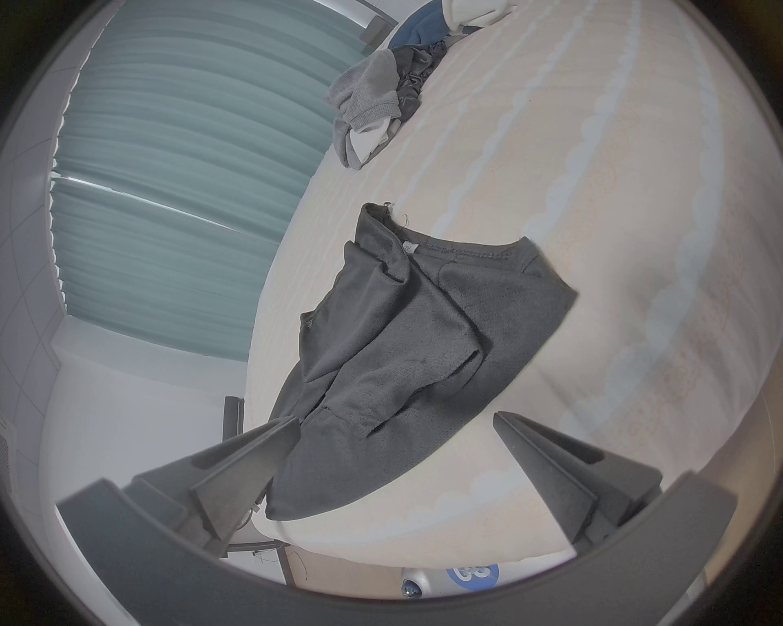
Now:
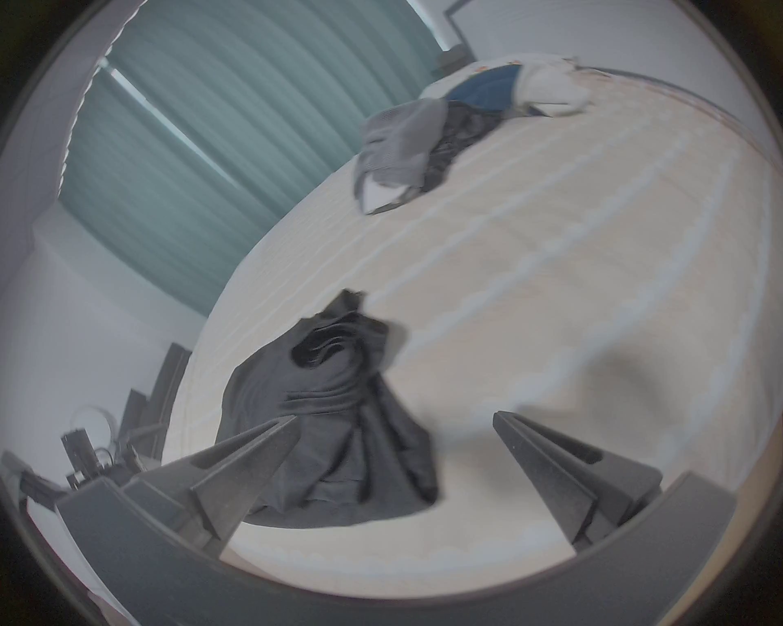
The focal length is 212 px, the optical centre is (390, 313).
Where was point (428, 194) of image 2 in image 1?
[410, 118]
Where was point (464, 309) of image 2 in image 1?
[490, 148]
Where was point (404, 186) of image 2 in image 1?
[386, 120]
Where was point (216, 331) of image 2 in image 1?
[261, 354]
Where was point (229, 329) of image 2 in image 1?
[271, 342]
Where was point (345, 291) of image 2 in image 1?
[371, 205]
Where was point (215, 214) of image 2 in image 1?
[222, 262]
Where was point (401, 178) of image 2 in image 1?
[380, 114]
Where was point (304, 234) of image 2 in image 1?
[311, 225]
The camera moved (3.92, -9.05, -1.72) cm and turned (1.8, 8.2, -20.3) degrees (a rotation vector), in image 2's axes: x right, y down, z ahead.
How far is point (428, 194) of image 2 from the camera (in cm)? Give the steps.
Match in image 1: (410, 118)
Lens distortion: too large to triangulate
Depth by eye ≈ 29.1 cm
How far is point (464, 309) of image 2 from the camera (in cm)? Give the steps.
Match in image 1: (490, 148)
Lens distortion: too large to triangulate
Depth by eye ≈ 16.4 cm
